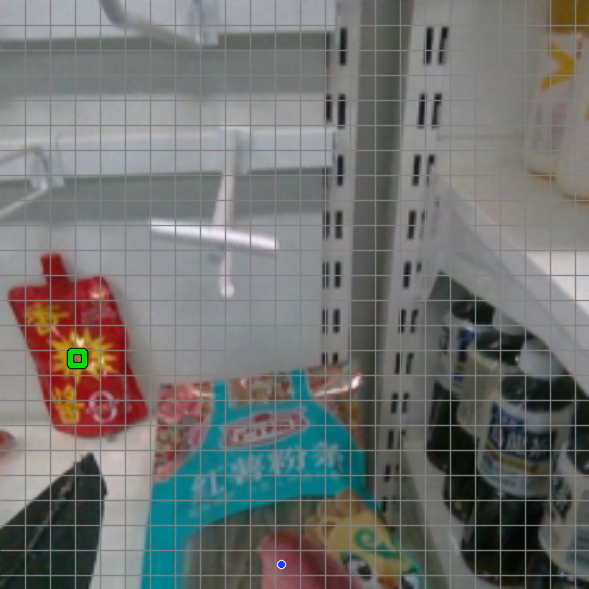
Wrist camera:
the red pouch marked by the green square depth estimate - 0.563 m.
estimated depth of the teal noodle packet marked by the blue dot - 0.394 m.
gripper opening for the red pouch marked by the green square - 0.090 m.
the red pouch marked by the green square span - 0.180 m.
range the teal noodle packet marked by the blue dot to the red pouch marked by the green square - 0.288 m.
